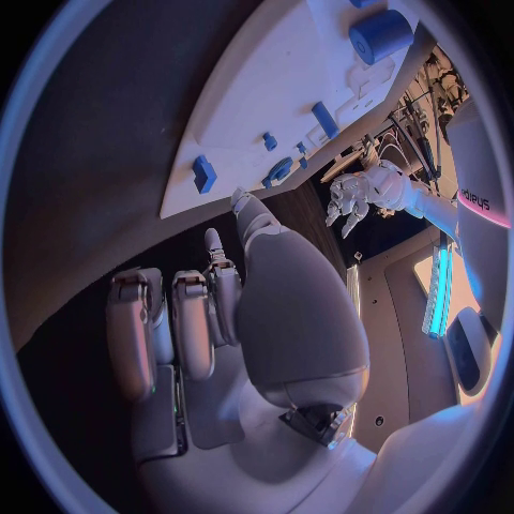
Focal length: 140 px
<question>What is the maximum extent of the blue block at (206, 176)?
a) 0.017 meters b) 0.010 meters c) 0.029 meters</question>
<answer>c</answer>
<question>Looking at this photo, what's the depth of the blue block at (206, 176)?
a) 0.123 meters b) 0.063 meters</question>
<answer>a</answer>
